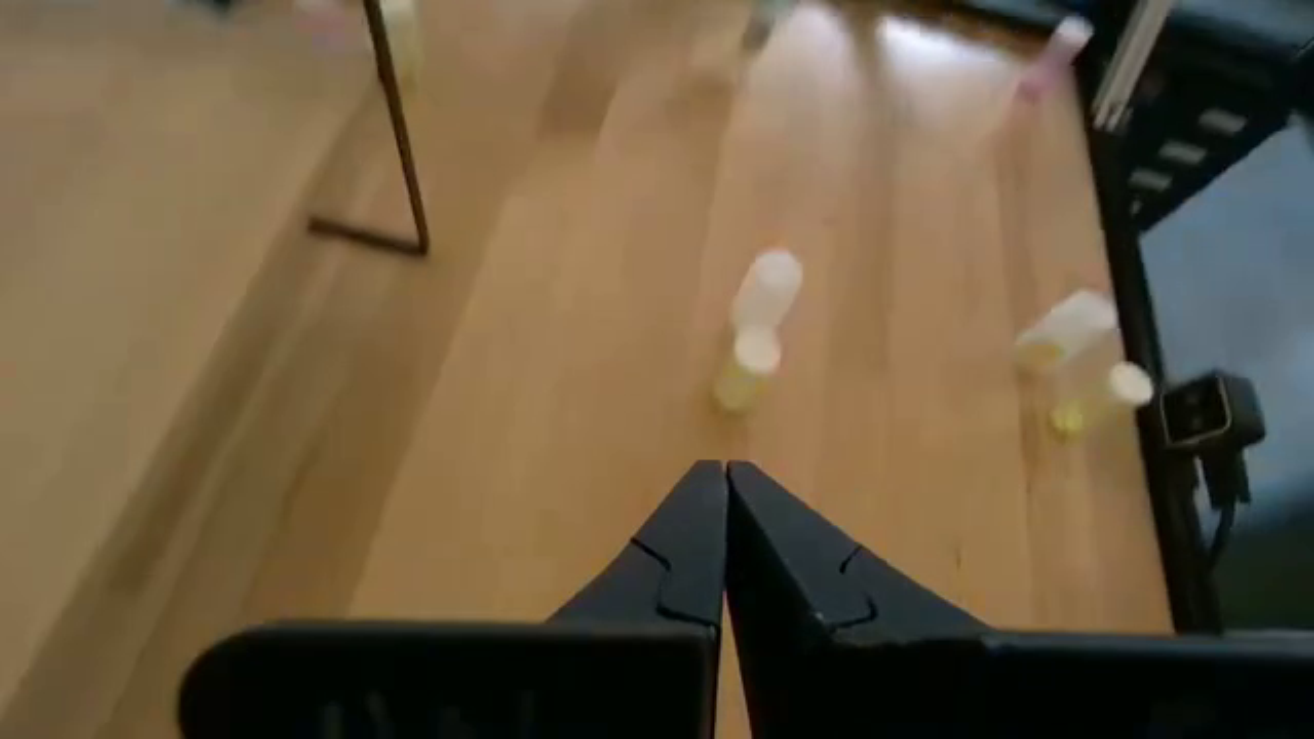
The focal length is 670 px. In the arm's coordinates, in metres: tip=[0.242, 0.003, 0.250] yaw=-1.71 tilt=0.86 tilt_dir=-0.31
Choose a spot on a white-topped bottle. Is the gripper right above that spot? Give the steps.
White-topped bottle: pixel (773, 280)
Where the gripper would land: (583, 656)
Gap right in the image ≈ 0.094 m
Gap up in the image ≈ 0.203 m
Image right, in the arm's axes = (cos(yaw), sin(yaw)) = (cos(-1.71), sin(-1.71)) = (-0.139, -0.990)
Image up, in the arm's axes = (-sin(yaw), cos(yaw)) = (0.990, -0.139)
Move = gap right × image right + gap up × image up = 0.094 × (-0.139, -0.990) + 0.203 × (0.990, -0.139) = (0.188, -0.121) m
Target = tip + move = (0.242, 0.003) + (0.188, -0.121) = (0.430, -0.118) m
Length of the move = √(0.188² + (-0.121)²) = 0.224 m
Lined up (within 0.02 m)? 0.224 ≥ 0.02, so no
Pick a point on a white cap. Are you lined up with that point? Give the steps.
White cap: pixel (1130, 380)
Where the gripper would land: (583, 656)
Gap right in the image ≈ 0.324 m
Gap up in the image ≈ 0.159 m
Image right, in the arm's axes = (cos(yaw), sin(yaw)) = (cos(-1.71), sin(-1.71)) = (-0.139, -0.990)
Image up, in the arm's axes = (-sin(yaw), cos(yaw)) = (0.990, -0.139)
Move = gap right × image right + gap up × image up = 0.324 × (-0.139, -0.990) + 0.159 × (0.990, -0.139) = (0.112, -0.343) m
Target = tip + move = (0.242, 0.003) + (0.112, -0.343) = (0.354, -0.340) m
Length of the move = √(0.112² + (-0.343)²) = 0.361 m
Lined up (within 0.02 m)? 0.361 ≥ 0.02, so no
